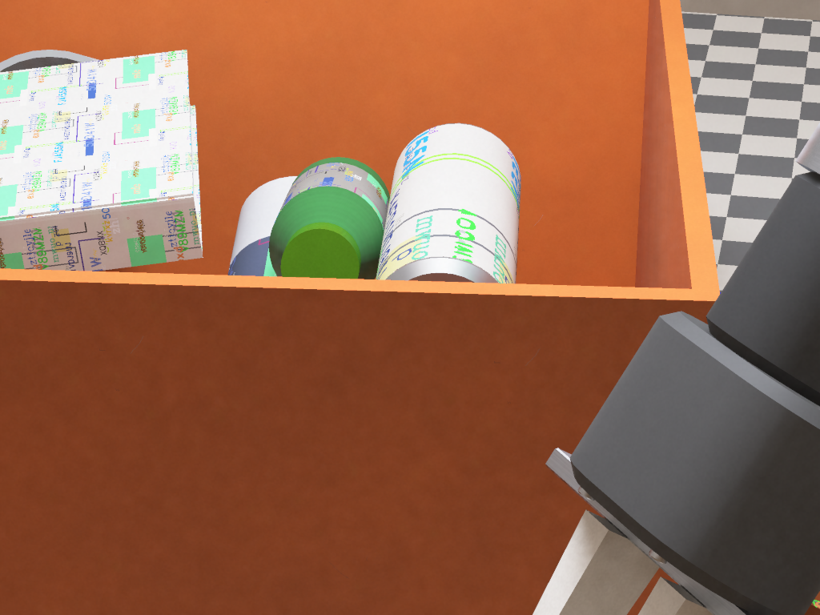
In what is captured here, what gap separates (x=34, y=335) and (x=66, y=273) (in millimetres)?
22

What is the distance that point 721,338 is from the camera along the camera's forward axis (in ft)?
1.888

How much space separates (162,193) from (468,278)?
11.5 centimetres

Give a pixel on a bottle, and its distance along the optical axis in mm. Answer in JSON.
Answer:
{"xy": [331, 223], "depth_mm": 905}

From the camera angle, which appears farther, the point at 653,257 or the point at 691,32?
the point at 691,32

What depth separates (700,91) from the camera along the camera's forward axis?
1.510 meters

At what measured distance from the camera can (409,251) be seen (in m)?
0.863

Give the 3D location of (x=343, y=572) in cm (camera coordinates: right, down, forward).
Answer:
(-2.1, 8.5, 74.7)

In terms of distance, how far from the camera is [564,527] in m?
0.735

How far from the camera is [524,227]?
1.118 m

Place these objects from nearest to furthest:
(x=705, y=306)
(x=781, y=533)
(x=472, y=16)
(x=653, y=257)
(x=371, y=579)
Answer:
1. (x=781, y=533)
2. (x=705, y=306)
3. (x=371, y=579)
4. (x=653, y=257)
5. (x=472, y=16)

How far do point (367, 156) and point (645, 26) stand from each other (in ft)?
0.473

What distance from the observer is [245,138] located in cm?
110.7

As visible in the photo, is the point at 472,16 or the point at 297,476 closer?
the point at 297,476

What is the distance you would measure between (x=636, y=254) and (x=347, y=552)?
411 millimetres

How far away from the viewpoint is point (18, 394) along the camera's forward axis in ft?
2.384

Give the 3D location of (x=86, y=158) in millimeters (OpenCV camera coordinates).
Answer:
(-121, -56, 879)

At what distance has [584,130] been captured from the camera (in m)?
1.095
